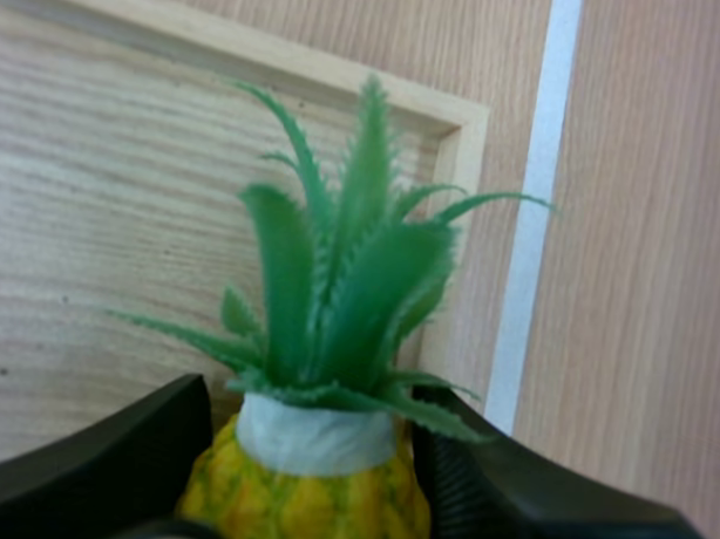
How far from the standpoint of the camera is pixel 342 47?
14.4 centimetres

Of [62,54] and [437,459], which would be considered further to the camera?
[62,54]

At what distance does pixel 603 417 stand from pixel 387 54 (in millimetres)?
150

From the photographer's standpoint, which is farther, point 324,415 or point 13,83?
point 13,83

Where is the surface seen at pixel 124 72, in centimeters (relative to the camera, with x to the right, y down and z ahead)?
(-6.2, -5.3, 12.0)

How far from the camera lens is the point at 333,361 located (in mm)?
83

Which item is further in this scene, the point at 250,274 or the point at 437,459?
the point at 250,274

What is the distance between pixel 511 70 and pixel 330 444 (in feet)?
0.456

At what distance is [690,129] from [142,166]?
7.78 inches

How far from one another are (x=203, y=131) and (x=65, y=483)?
0.299ft

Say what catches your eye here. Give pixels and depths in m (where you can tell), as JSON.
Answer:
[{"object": "green spiky crown", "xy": [337, 291]}, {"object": "pineapple", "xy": [318, 496], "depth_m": 0.081}]

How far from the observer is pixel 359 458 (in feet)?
0.278

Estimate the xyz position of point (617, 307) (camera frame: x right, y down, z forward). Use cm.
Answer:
(9.6, 1.4, 16.7)

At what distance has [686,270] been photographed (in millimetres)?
175

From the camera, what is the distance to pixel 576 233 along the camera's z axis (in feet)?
0.536

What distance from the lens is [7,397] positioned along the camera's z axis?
0.372 ft

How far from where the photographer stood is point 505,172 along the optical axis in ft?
0.514

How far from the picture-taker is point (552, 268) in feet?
0.528
